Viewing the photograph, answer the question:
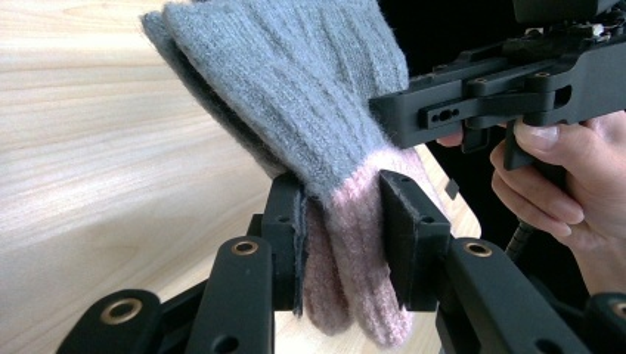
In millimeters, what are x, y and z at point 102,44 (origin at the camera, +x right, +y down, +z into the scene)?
(-162, -102, 245)

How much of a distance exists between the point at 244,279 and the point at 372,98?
91 mm

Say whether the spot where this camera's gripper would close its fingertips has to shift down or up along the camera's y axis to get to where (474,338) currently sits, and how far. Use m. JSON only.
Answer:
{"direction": "down", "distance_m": 0.025}

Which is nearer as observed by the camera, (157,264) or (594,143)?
(594,143)

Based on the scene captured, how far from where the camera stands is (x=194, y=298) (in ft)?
0.210

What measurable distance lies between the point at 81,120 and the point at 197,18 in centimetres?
17.0

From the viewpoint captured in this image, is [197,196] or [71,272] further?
[197,196]

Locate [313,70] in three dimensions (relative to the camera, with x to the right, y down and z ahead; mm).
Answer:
(0, -37, 112)

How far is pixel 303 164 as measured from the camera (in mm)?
92

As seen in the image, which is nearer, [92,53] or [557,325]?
[557,325]

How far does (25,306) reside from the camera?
0.507ft

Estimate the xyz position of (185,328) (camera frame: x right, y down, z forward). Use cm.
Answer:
(-2.5, 2.9, 6.1)

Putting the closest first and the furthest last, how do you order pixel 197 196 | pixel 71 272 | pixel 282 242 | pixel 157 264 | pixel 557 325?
pixel 557 325
pixel 282 242
pixel 71 272
pixel 157 264
pixel 197 196

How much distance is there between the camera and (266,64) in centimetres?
9.7

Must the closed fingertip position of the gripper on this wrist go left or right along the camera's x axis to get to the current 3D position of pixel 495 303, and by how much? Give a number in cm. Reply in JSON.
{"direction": "right", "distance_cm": 2.0}

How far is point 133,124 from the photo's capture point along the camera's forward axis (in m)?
0.232

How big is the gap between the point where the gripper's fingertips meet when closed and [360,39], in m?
0.067

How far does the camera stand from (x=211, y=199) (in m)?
0.242

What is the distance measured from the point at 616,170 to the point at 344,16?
0.489 ft

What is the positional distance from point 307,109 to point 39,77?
0.694 feet

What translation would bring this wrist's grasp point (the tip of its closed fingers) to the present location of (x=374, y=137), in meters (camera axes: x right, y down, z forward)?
(0.013, -0.022, 0.003)

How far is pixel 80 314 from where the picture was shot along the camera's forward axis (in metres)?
0.165

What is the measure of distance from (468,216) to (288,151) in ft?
1.605

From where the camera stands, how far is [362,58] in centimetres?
12.9

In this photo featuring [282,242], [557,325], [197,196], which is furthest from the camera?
[197,196]

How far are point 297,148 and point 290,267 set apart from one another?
1.33 inches

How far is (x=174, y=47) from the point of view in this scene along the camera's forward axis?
0.293ft
